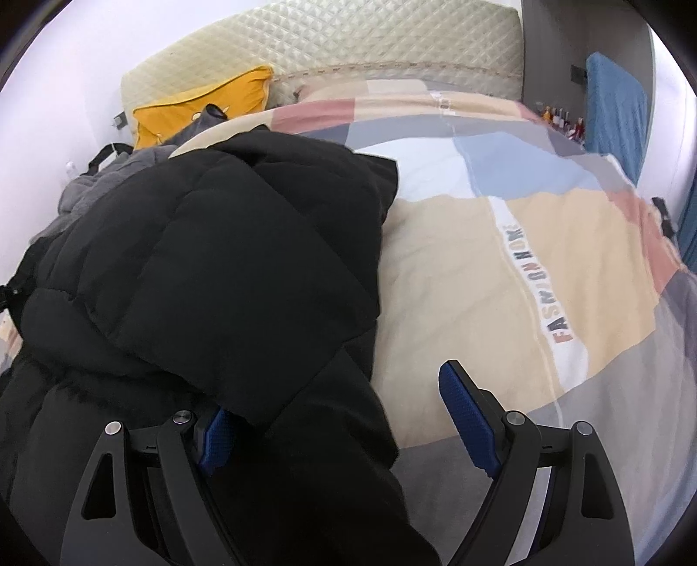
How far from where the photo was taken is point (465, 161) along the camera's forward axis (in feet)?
1.030

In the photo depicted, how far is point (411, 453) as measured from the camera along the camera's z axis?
119mm

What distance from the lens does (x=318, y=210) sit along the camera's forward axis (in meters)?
0.130

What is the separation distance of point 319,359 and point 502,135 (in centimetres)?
49.6

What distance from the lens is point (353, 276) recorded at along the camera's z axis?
0.413ft

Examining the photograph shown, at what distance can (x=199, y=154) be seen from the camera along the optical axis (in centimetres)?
14.0

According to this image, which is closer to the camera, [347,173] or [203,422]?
[203,422]

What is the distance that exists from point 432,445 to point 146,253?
0.168 meters

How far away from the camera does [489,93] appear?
71.4 cm

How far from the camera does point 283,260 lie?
0.103m

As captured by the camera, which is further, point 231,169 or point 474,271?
point 474,271

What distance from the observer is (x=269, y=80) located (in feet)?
2.284

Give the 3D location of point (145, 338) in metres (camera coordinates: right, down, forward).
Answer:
(-0.071, 0.017, 0.075)

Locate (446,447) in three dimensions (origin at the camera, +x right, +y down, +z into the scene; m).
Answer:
(0.054, 0.083, 0.117)

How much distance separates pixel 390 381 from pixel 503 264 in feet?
0.476

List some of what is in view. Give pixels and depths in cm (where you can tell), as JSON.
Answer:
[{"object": "patchwork bed cover", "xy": [500, 261], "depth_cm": 20.6}, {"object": "jacket", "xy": [217, 261], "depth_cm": 9.2}, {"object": "quilted headboard", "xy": [370, 39]}]

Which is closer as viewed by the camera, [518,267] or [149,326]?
[149,326]

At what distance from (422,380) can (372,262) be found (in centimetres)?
7.5
